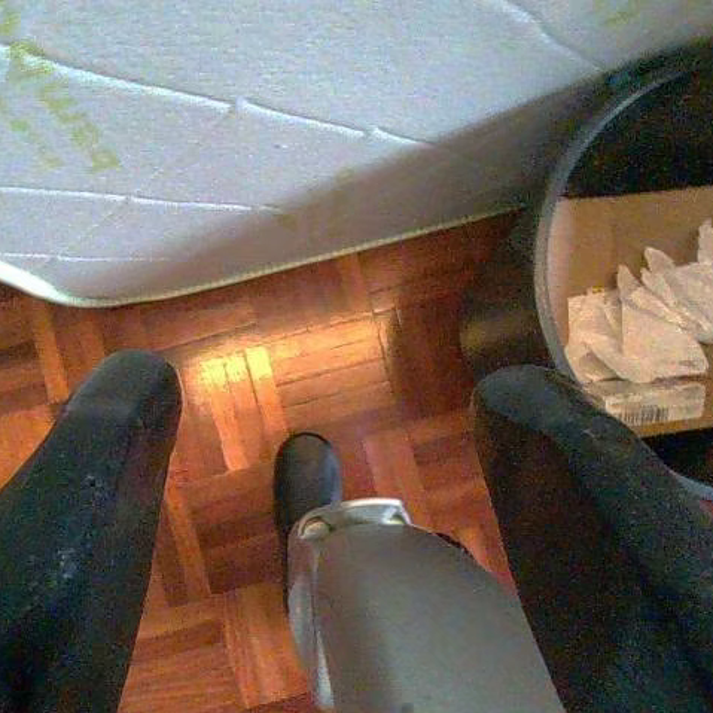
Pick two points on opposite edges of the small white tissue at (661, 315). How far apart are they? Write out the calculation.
Actual span ~ 9.2 cm
Edge pixels: (641, 271), (689, 373)
Span in the image = sqrt((689 - 641)**2 + (373 - 271)**2) = 113 px
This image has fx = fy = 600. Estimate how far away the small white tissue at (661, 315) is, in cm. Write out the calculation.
Depth = focal length * actual span / span in the image = 600 * 9.2 / 113 = 48.8 cm
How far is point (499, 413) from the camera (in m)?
0.09
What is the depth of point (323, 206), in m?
0.47
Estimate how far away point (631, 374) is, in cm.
49.1
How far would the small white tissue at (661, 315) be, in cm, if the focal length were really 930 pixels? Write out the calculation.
Depth = focal length * actual span / span in the image = 930 * 9.2 / 113 = 75.7 cm
